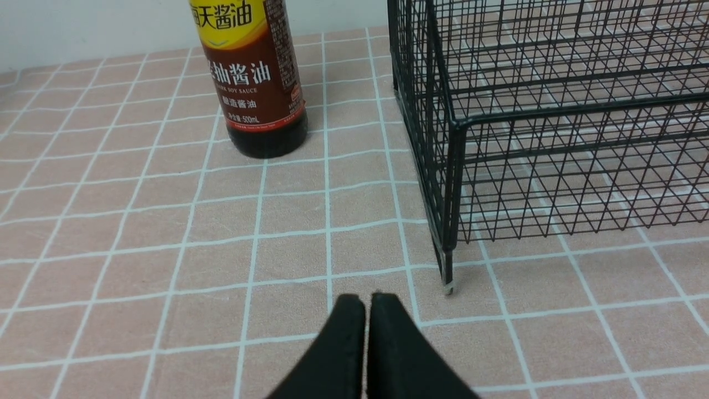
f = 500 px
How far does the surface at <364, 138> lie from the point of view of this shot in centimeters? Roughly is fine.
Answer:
41
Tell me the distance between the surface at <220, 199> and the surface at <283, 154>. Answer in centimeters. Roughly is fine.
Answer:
6
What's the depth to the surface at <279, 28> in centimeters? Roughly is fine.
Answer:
35
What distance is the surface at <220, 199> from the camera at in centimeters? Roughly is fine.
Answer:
37
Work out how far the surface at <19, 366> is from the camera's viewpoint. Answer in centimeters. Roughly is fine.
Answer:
28
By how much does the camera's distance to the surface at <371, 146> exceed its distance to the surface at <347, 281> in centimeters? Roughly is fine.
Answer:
10
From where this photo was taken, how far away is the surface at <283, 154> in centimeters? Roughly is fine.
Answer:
40
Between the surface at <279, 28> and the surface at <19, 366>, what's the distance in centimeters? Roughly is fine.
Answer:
26
